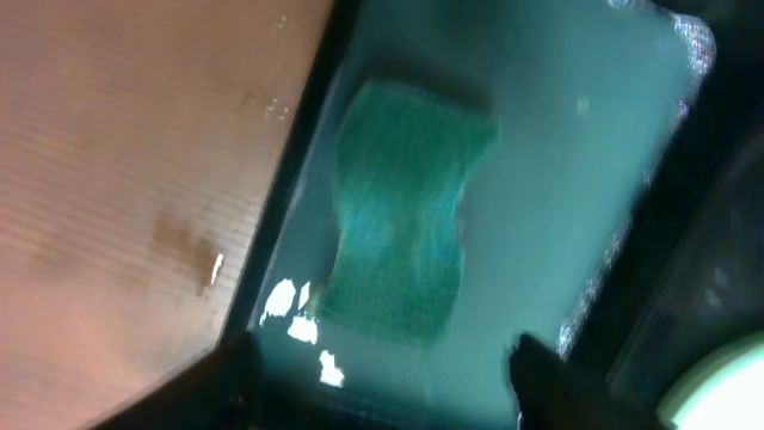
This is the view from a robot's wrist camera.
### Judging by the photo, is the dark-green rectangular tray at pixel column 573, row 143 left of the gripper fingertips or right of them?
right

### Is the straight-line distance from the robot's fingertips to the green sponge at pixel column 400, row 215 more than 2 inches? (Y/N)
Y

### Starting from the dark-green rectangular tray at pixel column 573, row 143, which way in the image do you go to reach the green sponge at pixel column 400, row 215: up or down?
down

